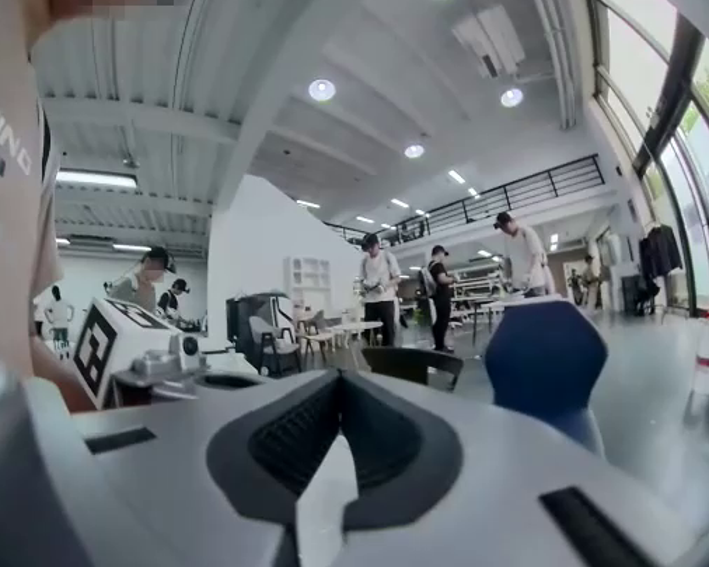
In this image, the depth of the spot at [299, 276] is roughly 4.02m.
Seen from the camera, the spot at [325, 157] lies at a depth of 4.92m.
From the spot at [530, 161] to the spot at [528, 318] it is 5.35m.
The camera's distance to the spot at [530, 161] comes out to 3.63m.
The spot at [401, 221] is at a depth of 6.50m.
